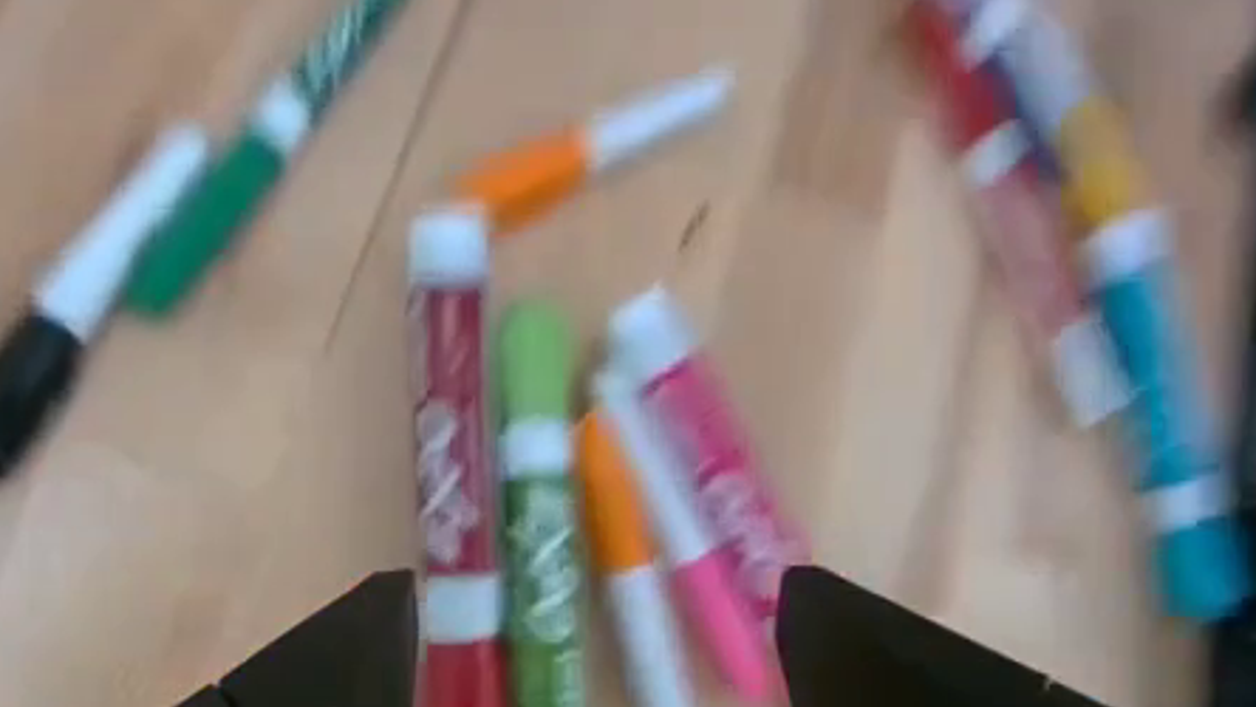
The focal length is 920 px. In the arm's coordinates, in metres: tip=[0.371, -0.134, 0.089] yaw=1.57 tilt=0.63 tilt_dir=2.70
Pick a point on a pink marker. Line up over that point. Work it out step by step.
Pink marker: pixel (717, 476)
Going straight down, the gripper lands at: (446, 632)
Error right in the image ≈ 0.064 m
Error up in the image ≈ 0.036 m
Image right, in the arm's axes = (cos(yaw), sin(yaw)) = (cos(1.57), sin(1.57)) = (0.001, 1.000)
Image up, in the arm's axes = (-sin(yaw), cos(yaw)) = (-1.000, 0.001)
Move = error right · image right + error up · image up = 0.064 · (0.001, 1.000) + 0.036 · (-1.000, 0.001) = (-0.036, 0.064) m
New position = tip + move = (0.371, -0.134) + (-0.036, 0.064) = (0.335, -0.070) m
Length of the move = √((-0.036)² + 0.064²) = 0.073 m
Lined up already (within 0.02 m)? 0.073 ≥ 0.02, so no
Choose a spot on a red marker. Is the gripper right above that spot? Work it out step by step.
Red marker: pixel (454, 476)
Going straight down, the gripper lands at: (446, 632)
Error right in the image ≈ 0.001 m
Error up in the image ≈ 0.033 m
Image right, in the arm's axes = (cos(yaw), sin(yaw)) = (cos(1.57), sin(1.57)) = (0.001, 1.000)
Image up, in the arm's axes = (-sin(yaw), cos(yaw)) = (-1.000, 0.001)
Move = error right · image right + error up · image up = 0.001 · (0.001, 1.000) + 0.033 · (-1.000, 0.001) = (-0.033, 0.001) m
New position = tip + move = (0.371, -0.134) + (-0.033, 0.001) = (0.338, -0.133) m
Length of the move = √((-0.033)² + 0.001²) = 0.033 m
Lined up (within 0.02 m)? 0.033 ≥ 0.02, so no
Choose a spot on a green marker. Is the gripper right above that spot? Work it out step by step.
Green marker: pixel (538, 547)
Going straight down, the gripper lands at: (446, 632)
Error right in the image ≈ 0.020 m
Error up in the image ≈ 0.018 m
Image right, in the arm's axes = (cos(yaw), sin(yaw)) = (cos(1.57), sin(1.57)) = (0.001, 1.000)
Image up, in the arm's axes = (-sin(yaw), cos(yaw)) = (-1.000, 0.001)
Move = error right · image right + error up · image up = 0.020 · (0.001, 1.000) + 0.018 · (-1.000, 0.001) = (-0.018, 0.020) m
New position = tip + move = (0.371, -0.134) + (-0.018, 0.020) = (0.353, -0.114) m
Length of the move = √((-0.018)² + 0.020²) = 0.027 m
Lined up (within 0.02 m)? 0.027 ≥ 0.02, so no
